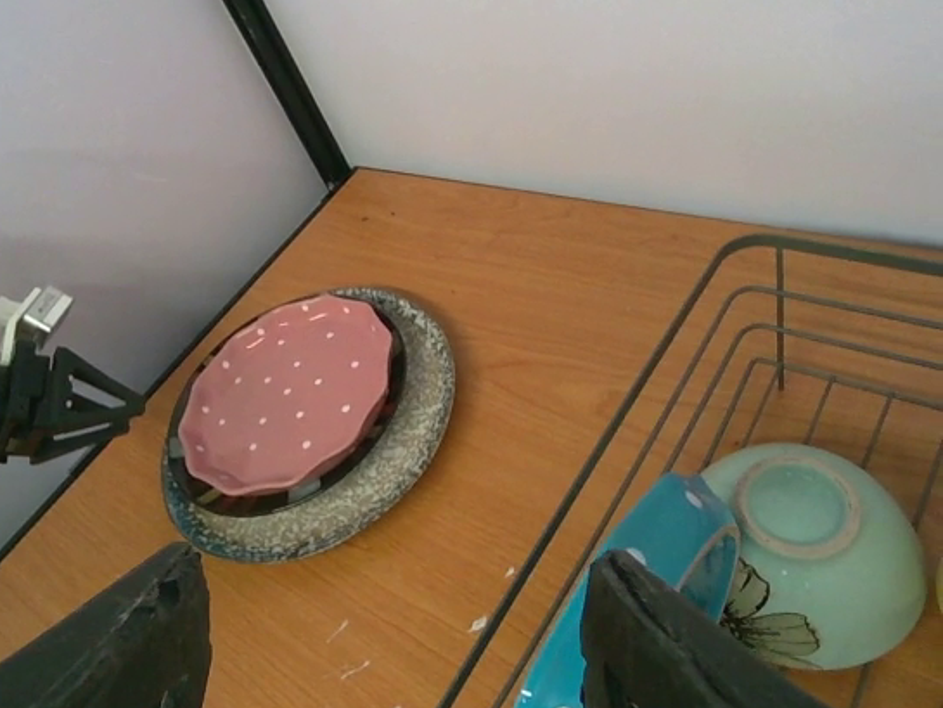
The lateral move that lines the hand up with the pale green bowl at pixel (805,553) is 18.9 centimetres to the right.
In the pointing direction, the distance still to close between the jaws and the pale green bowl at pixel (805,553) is 16.2 centimetres.
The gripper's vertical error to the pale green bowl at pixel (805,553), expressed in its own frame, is 15.8 centimetres down.
